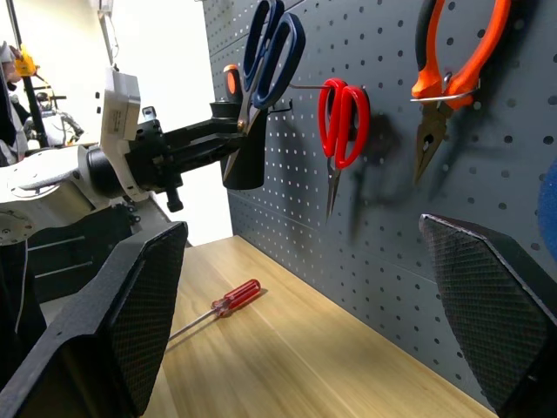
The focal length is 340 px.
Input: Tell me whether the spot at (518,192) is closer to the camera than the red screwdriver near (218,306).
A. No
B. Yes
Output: B.
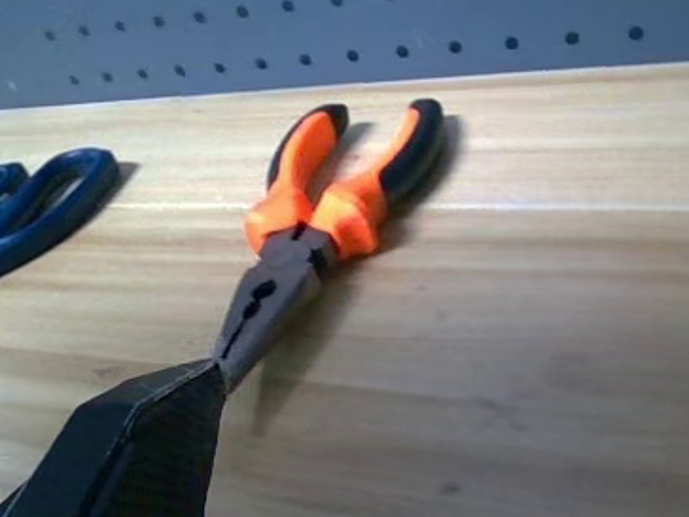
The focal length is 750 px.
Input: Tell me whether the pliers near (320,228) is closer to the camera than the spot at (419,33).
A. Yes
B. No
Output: A.
